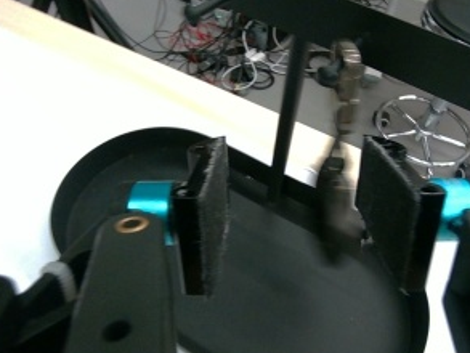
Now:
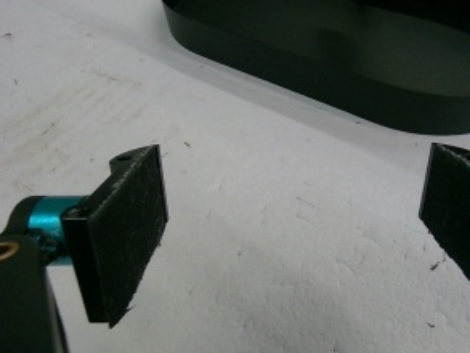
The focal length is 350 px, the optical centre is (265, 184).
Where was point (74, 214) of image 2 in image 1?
on the gripper
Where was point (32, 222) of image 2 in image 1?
on the gripper
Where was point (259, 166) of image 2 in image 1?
out of view
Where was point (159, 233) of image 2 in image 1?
on the gripper
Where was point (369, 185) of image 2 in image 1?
out of view
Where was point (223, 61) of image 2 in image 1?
hidden
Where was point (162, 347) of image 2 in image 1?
out of view
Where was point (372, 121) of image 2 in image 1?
out of view
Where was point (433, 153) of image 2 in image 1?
on the gripper
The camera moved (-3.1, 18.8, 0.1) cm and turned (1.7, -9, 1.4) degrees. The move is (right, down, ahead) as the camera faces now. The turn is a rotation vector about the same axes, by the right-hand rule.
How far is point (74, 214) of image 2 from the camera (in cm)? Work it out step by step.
Match in image 1: it moves with the camera, so can't triangulate
Depth ≈ 7.1 cm
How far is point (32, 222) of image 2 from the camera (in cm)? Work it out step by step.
Match in image 1: it moves with the camera, so can't triangulate
Depth ≈ 7.9 cm
